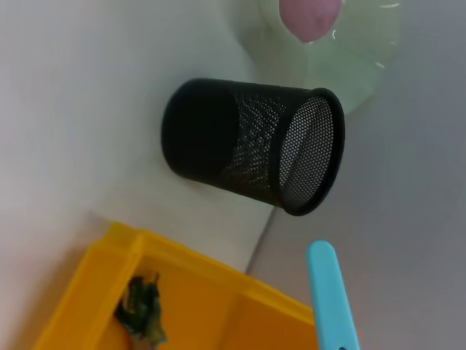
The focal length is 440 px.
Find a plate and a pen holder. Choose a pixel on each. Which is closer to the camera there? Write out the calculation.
Plate: pixel (364, 51), depth ≈ 44.3 cm
Pen holder: pixel (255, 146), depth ≈ 26.7 cm
Compare the depths: 26.7 < 44.3
Closer: pen holder
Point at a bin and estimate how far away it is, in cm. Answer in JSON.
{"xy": [183, 292], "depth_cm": 36.9}
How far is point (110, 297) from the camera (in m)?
0.234
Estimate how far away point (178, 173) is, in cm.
33.0
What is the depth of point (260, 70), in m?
0.385
